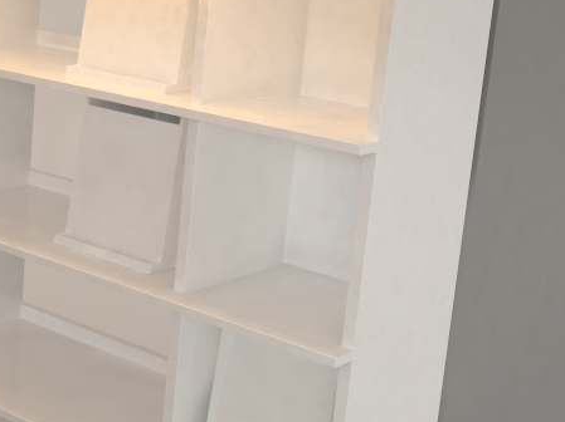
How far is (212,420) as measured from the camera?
2.01 metres

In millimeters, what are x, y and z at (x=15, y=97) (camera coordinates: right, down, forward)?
(-602, -257, 2483)

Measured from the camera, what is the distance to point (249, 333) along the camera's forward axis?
70.5 inches

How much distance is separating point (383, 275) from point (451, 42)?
0.39 metres

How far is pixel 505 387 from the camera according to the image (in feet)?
7.63

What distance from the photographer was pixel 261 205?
6.77 feet

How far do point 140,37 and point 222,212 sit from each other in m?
0.35

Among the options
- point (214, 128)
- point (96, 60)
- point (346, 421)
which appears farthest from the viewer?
point (96, 60)

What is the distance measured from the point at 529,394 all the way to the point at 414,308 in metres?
0.68

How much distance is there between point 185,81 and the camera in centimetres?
196

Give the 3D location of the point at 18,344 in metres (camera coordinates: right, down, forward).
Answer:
(-0.59, 0.30, 2.49)

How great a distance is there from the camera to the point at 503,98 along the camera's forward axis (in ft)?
6.60

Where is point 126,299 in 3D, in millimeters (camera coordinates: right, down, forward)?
(-733, 415, 5238)

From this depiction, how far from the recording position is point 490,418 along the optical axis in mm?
2291

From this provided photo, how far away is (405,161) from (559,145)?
658 mm

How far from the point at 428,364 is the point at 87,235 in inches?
26.7

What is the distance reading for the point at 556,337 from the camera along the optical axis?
2532 mm

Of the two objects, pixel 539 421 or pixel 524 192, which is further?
pixel 539 421

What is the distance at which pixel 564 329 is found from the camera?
2.57 m

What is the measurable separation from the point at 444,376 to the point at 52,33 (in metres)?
1.15

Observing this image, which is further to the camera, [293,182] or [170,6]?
[293,182]

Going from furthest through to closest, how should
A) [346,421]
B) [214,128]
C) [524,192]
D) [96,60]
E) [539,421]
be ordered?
[539,421] > [524,192] > [96,60] > [214,128] > [346,421]
